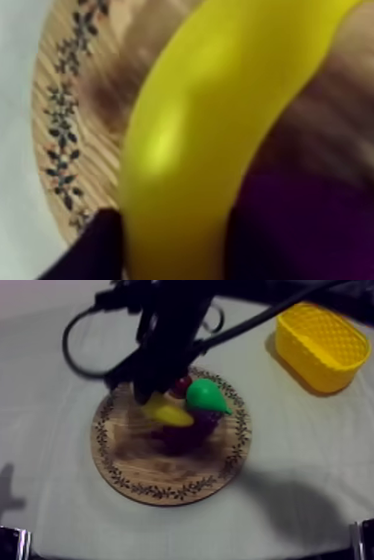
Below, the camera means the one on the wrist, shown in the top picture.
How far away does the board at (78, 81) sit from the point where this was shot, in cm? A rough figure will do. about 28 cm
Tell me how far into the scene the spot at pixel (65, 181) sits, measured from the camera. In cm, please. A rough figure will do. about 29 cm
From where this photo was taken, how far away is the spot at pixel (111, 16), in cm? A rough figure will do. about 26 cm
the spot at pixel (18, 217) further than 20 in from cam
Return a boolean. false
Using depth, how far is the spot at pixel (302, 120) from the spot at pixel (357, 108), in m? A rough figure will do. about 0.03 m
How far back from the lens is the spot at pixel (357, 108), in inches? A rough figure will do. about 10 in
